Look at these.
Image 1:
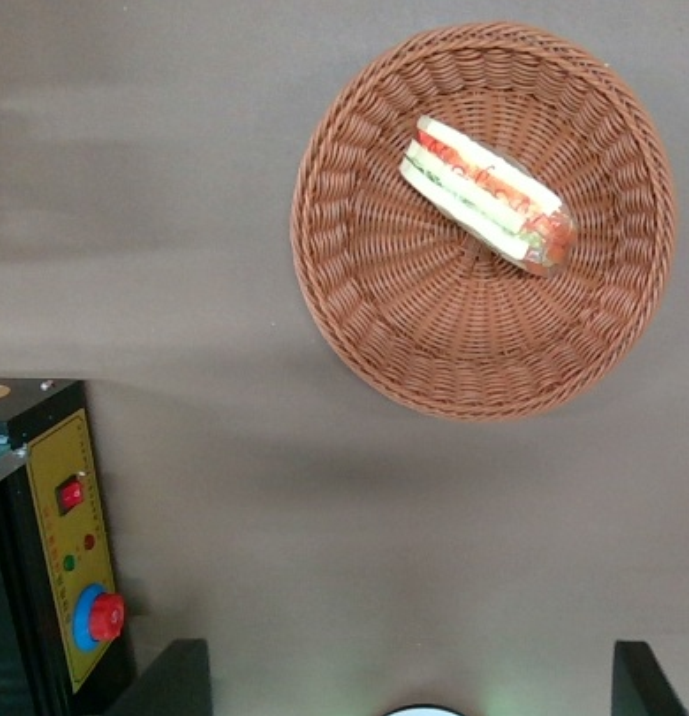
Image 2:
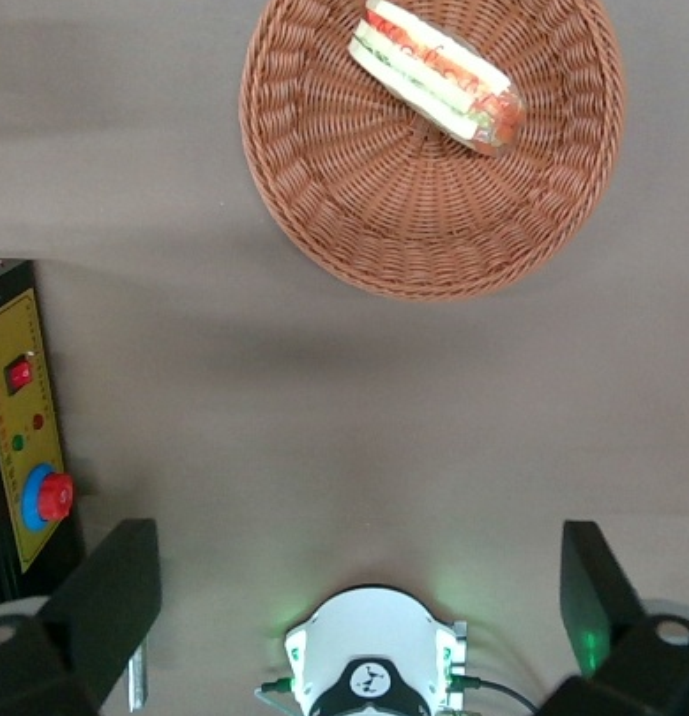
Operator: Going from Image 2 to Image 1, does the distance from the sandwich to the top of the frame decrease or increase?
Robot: Increase.
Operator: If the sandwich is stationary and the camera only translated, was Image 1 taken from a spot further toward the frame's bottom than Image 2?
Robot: No.
